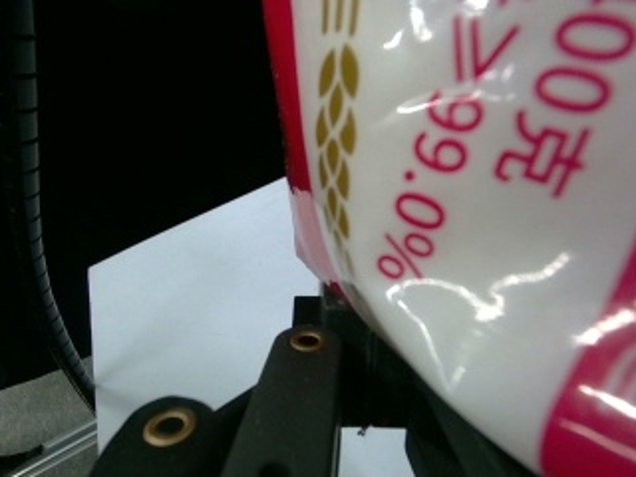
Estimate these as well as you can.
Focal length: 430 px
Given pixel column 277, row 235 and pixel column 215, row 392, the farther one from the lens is pixel column 277, row 235.
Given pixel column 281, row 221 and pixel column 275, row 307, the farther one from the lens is pixel column 281, row 221.
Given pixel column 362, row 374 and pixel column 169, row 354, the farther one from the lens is pixel column 169, row 354.
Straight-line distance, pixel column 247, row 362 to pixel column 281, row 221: 16 cm.
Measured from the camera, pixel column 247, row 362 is 26 cm away.
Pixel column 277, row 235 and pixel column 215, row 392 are 16 cm apart.
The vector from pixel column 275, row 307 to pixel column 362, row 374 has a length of 22 cm.
